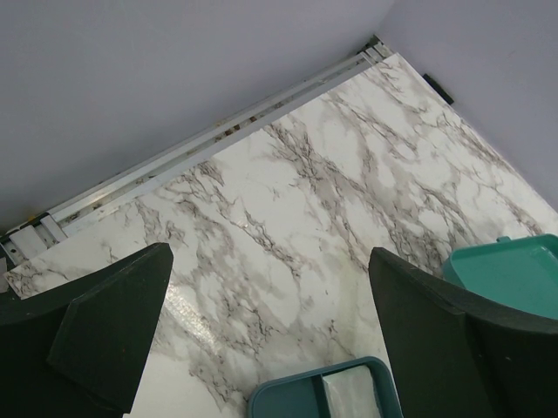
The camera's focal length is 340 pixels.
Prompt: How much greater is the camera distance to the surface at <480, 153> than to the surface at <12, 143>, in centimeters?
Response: about 34.1 cm

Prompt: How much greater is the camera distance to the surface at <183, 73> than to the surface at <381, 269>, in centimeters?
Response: about 23.3 cm

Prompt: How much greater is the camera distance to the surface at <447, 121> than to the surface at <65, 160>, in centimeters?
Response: about 28.8 cm

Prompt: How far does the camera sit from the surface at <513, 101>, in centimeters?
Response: about 58.7 cm

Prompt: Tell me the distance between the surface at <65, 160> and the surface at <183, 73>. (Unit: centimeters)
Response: about 14.9 cm

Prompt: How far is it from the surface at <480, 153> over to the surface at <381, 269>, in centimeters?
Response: about 60.3 cm

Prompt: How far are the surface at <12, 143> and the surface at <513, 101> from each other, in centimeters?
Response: about 71.1 cm

